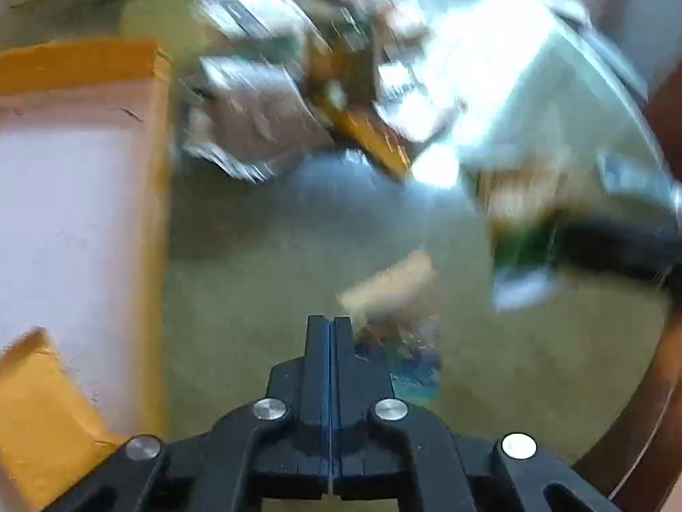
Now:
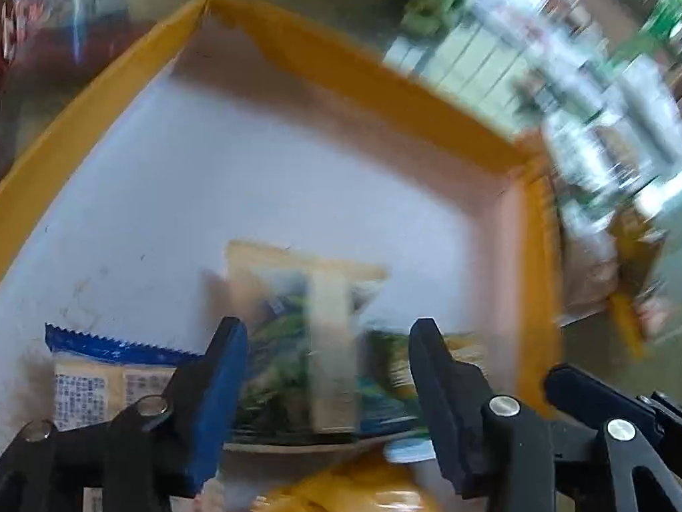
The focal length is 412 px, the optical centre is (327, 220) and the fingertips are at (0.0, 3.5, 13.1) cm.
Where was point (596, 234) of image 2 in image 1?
[269, 73]
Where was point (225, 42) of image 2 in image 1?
out of view
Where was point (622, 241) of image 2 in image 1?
[319, 64]
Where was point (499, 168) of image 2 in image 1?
[144, 71]
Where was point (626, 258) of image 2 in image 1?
[332, 77]
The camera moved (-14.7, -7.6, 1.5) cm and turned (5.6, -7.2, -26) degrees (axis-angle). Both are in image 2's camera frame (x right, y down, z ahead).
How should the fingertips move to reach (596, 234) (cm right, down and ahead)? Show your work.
In image 1: (269, 73)
Lens distortion: too large to triangulate
Estimated depth ~ 22.5 cm
Right of the camera ~ 17.3 cm
Down from the camera ~ 0.9 cm
From the fingertips = (right, down, depth) - fingertips = (17.3, 0.9, 22.5) - (0.0, 3.5, 13.1) = (17.3, -2.6, 9.4) cm
If I closed now, would that point be between the fingertips? no
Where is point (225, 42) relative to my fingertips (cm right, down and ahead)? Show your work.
In image 1: out of view, so can't triangulate
Estimated depth ~ 21.1 cm
Right of the camera ~ -5.7 cm
Down from the camera ~ -10.0 cm
From the fingertips = (right, down, depth) - fingertips = (-5.7, -10.0, 21.1) - (0.0, 3.5, 13.1) = (-5.7, -13.5, 8.0) cm
If I closed now, would that point be between the fingertips? no
